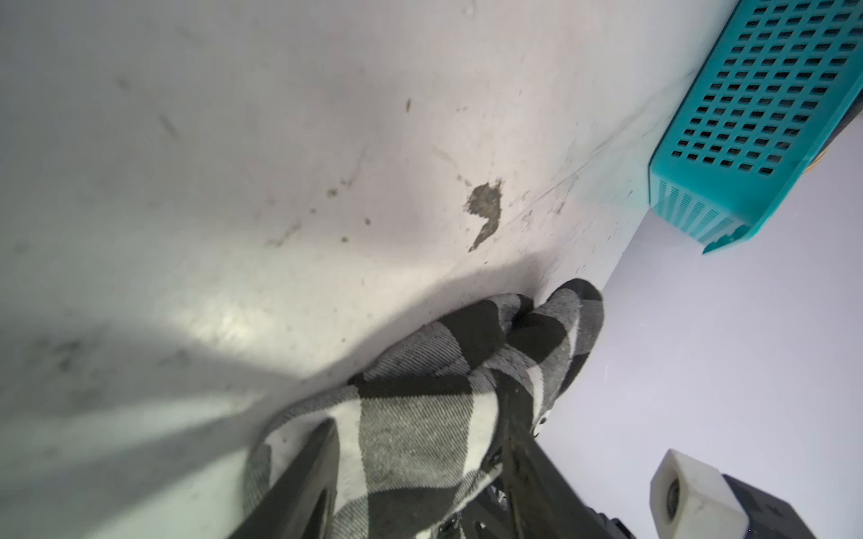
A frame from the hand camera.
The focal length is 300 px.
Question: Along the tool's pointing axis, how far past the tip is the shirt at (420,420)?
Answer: 1.1 cm

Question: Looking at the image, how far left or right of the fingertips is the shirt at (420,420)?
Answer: 0.1 cm left

